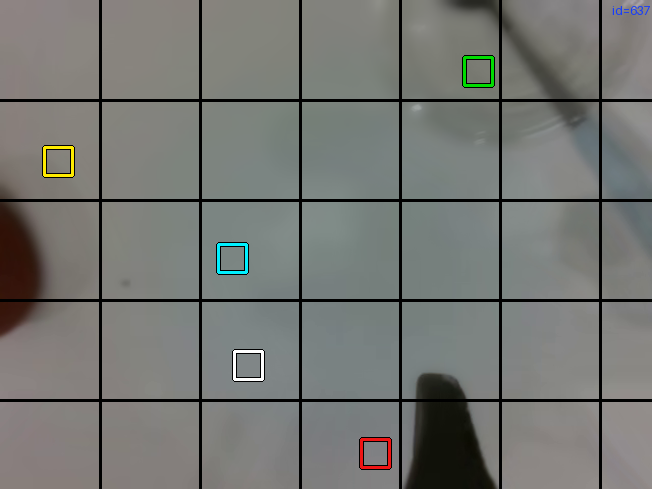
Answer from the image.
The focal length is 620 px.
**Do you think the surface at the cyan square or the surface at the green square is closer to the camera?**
The surface at the green square.

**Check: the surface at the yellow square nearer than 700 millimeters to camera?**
Yep.

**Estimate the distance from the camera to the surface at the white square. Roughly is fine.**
311 millimeters.

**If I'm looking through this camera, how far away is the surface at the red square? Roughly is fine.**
287 millimeters.

